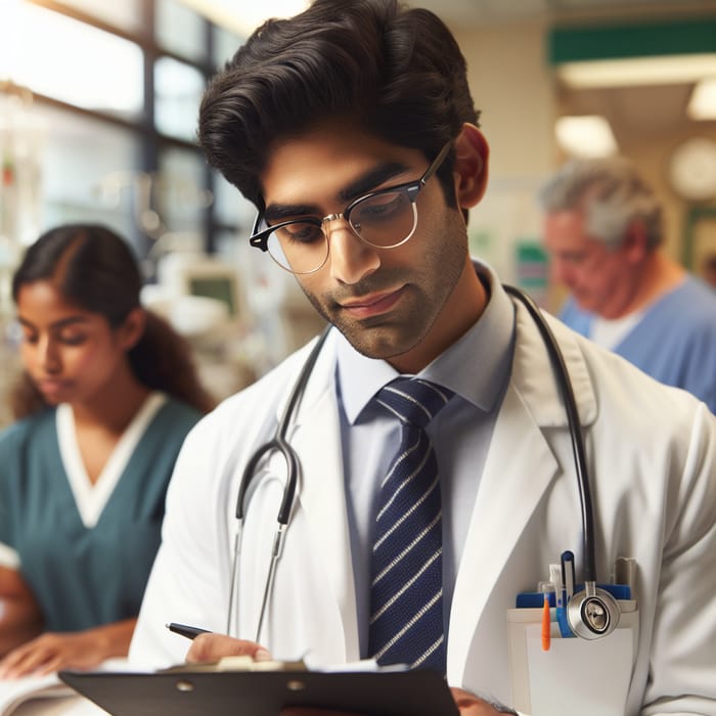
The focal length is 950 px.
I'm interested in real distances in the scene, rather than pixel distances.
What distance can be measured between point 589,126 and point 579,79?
50.7 inches

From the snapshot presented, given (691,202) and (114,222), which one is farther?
(691,202)

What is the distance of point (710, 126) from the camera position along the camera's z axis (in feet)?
24.9

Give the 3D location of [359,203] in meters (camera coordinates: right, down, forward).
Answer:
(0.00, -0.17, 1.07)

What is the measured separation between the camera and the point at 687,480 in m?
1.11

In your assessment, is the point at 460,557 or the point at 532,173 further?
the point at 532,173

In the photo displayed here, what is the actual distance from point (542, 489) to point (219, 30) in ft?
16.7

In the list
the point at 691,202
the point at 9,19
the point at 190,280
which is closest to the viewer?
the point at 9,19

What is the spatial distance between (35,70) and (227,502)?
3.48 meters

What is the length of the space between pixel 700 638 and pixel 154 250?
354 centimetres

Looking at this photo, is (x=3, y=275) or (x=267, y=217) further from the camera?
(x=3, y=275)

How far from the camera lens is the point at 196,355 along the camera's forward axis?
334 centimetres

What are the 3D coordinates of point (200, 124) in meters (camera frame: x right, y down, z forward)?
(-0.19, -0.28, 1.15)

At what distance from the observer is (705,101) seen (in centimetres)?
673

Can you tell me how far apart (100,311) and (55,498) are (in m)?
0.38

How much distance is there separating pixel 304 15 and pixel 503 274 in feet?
13.2

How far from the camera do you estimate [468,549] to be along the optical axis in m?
1.12

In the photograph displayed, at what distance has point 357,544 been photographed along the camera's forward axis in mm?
1193

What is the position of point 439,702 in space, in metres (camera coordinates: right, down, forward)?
(0.07, 0.30, 0.83)

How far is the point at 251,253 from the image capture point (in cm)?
441

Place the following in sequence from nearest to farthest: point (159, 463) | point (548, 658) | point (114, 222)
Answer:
point (548, 658)
point (159, 463)
point (114, 222)

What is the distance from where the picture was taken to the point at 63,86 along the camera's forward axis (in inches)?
171

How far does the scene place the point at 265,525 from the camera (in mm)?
1208
